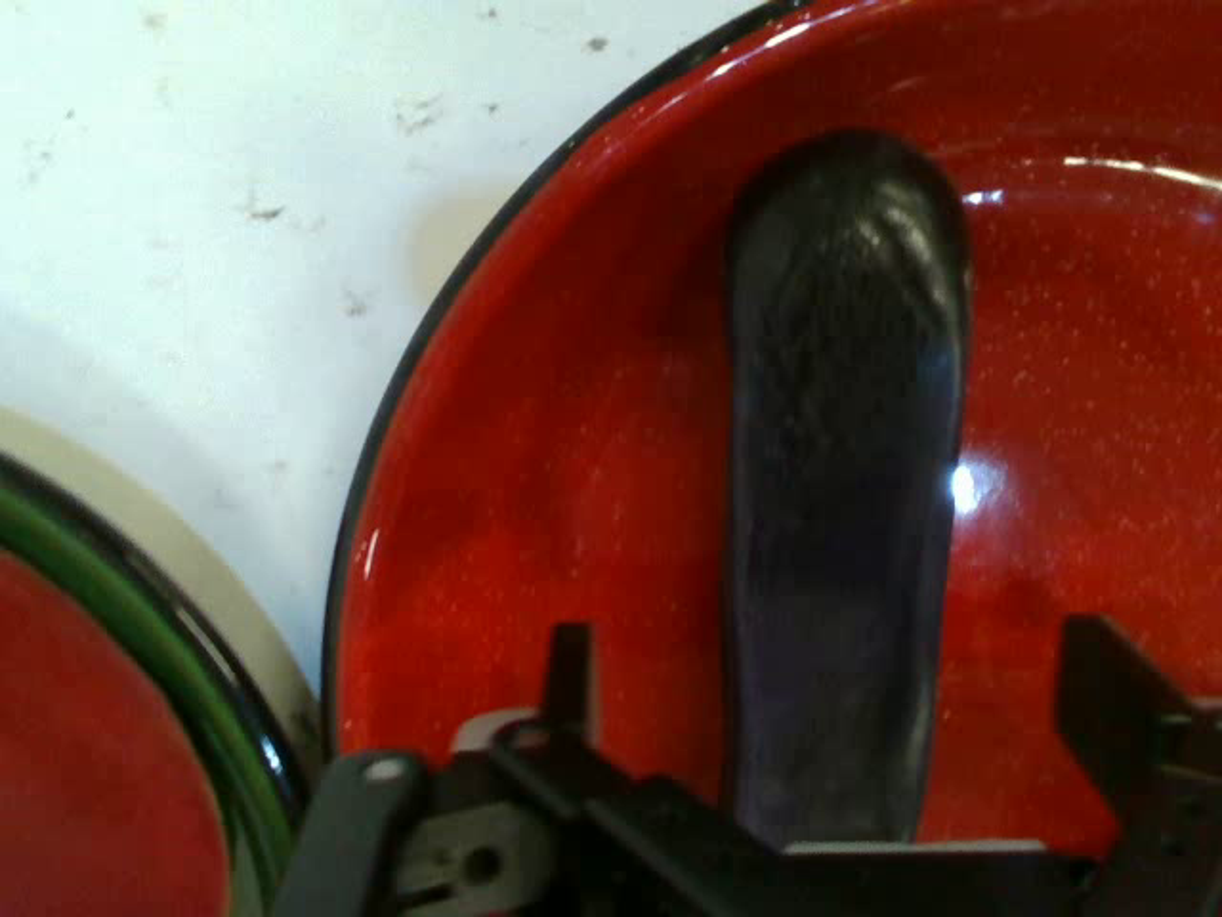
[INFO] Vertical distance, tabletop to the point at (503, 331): 1.1 in
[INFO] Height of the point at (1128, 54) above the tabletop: 0.8 in
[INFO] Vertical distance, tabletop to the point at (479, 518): 0.6 in
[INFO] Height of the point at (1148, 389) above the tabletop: 0.0 in
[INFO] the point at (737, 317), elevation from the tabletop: 1.2 in
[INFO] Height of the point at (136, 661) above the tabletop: 0.9 in
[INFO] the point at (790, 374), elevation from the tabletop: 1.4 in
